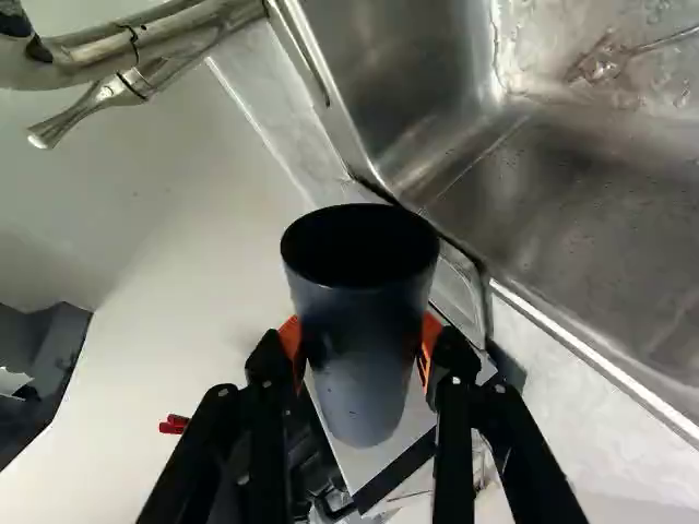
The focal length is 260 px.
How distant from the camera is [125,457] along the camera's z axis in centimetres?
69.1

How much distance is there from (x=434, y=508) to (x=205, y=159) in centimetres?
49.9

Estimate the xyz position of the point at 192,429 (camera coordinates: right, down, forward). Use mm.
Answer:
(-67, 63, 104)

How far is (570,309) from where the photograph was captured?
0.22 m

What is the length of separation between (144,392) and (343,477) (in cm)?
50.6

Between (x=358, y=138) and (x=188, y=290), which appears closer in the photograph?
(x=358, y=138)

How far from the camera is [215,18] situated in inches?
9.57

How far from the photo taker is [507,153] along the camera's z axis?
32.9 centimetres

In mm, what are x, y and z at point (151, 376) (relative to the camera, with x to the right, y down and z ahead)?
(-471, 236, 587)

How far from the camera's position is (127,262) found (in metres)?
0.44

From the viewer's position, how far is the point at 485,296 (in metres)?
0.33

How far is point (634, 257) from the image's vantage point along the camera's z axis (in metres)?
0.21

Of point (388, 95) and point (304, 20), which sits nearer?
point (304, 20)

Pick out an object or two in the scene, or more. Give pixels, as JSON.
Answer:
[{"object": "dark blue-grey cup", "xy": [369, 311]}]

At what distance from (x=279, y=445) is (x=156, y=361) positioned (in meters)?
0.65

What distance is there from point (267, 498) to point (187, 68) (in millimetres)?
372

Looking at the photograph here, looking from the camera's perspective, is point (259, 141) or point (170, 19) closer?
point (170, 19)

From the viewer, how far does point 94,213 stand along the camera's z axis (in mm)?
385
